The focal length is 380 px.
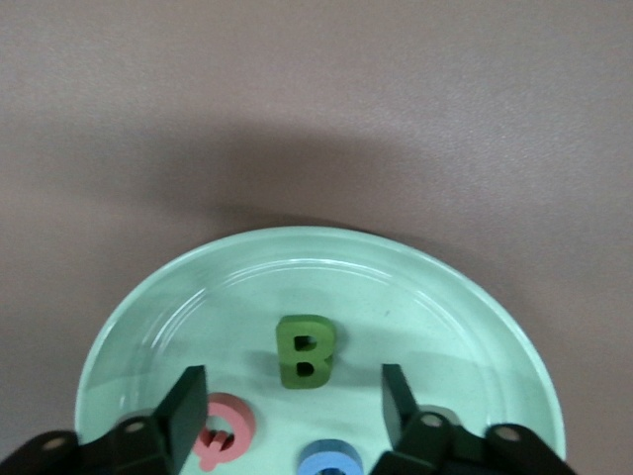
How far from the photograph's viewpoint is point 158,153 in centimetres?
16.1

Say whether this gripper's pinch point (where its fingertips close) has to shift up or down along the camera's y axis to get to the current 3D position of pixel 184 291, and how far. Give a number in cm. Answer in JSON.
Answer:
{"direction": "up", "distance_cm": 3.8}

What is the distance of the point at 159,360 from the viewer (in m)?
0.171

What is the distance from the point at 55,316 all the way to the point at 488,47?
0.222 metres

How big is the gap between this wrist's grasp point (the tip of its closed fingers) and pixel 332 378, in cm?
1.9

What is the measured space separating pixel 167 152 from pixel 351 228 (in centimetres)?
8.4

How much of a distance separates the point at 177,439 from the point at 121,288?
8.3cm

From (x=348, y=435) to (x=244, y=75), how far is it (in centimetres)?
16.4

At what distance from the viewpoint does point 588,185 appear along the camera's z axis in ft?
0.488

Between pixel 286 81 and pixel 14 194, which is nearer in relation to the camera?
pixel 286 81

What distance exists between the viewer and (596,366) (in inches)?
6.44

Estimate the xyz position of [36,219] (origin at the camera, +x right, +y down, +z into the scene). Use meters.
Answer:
(-0.129, -0.009, 0.172)

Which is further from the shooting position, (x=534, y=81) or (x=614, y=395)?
(x=614, y=395)

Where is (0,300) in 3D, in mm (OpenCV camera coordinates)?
(-153, 29, 183)

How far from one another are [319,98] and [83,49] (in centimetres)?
9.9

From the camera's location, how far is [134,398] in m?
0.171

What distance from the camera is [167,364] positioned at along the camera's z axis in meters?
0.173

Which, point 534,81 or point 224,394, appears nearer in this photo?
point 534,81

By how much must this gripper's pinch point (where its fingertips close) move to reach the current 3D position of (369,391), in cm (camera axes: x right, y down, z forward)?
(3.4, 0.9, 0.7)

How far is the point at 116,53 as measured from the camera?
154 mm

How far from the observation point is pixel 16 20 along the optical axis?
0.508 feet

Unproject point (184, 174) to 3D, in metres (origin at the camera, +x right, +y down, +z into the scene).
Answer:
(-0.057, -0.027, 0.162)

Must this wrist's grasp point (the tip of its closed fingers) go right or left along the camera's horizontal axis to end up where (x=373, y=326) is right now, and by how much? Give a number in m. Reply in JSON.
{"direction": "right", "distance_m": 0.034}

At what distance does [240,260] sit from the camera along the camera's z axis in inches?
5.99
